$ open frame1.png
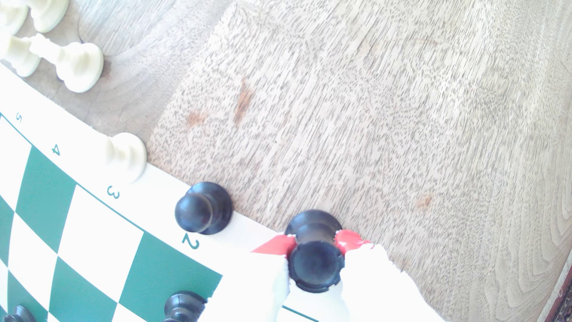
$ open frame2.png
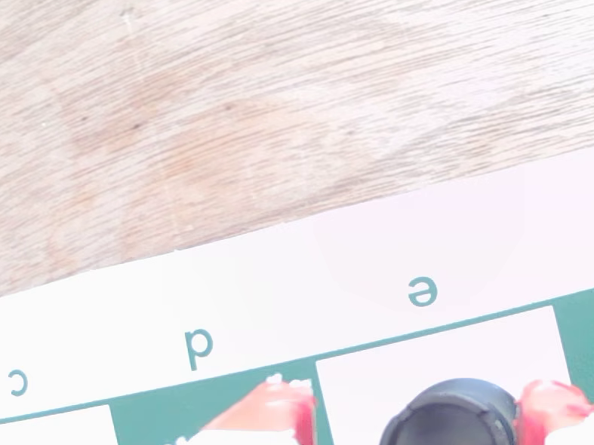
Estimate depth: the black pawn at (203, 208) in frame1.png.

102 millimeters

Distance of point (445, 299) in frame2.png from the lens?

144 millimeters

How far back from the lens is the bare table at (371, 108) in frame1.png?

133 millimeters

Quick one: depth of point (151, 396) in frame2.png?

153 millimeters

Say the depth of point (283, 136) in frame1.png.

132 millimeters

